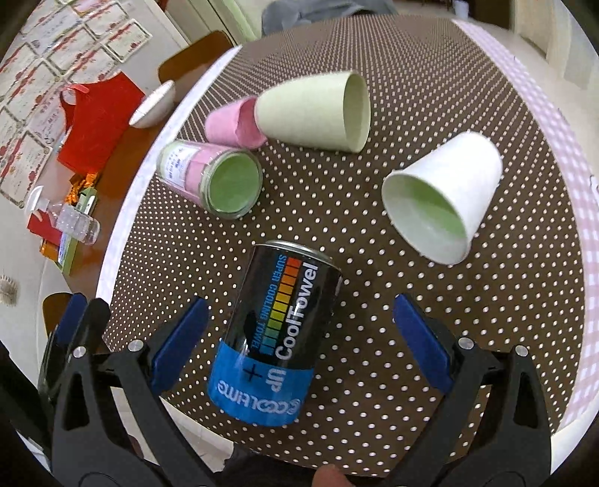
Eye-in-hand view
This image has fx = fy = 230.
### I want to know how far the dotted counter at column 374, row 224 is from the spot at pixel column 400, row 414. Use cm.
approximately 15.4 centimetres

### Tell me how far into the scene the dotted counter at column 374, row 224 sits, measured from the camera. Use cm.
approximately 18.4 centimetres

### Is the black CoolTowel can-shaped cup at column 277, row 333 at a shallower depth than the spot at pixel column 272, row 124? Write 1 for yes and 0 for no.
1

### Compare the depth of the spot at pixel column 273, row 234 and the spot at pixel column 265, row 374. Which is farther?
the spot at pixel column 273, row 234

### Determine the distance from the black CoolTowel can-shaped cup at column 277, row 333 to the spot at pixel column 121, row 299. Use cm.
approximately 30.2 centimetres

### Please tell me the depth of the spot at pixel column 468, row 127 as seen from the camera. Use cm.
approximately 18.3 centimetres

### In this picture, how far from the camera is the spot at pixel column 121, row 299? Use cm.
approximately 26.1 centimetres

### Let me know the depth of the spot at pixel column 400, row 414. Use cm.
approximately 11.6 centimetres

